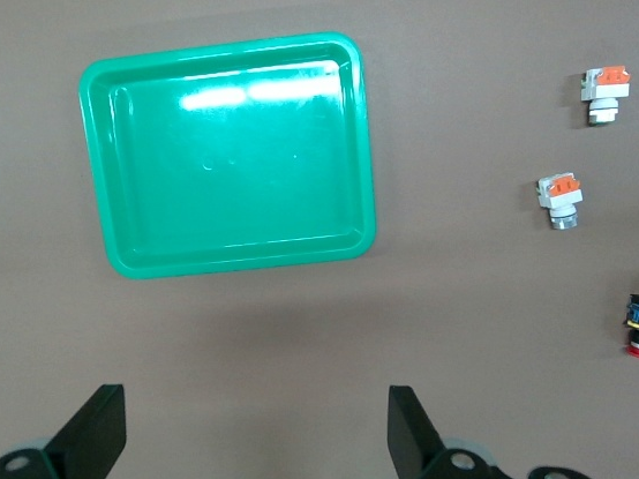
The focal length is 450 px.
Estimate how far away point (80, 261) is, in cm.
59.5
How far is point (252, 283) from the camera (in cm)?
59.2
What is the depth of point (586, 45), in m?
0.522
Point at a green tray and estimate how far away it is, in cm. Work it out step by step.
Pixel: (231, 152)
Edge pixels: (92, 172), (369, 142)
Size in the image = sqrt((369 - 92)**2 + (172 - 142)**2) = 279 px
True size ~ 33.5 cm
Depth = focal length * true size / size in the image = 450 * 33.5 / 279 = 54.0 cm
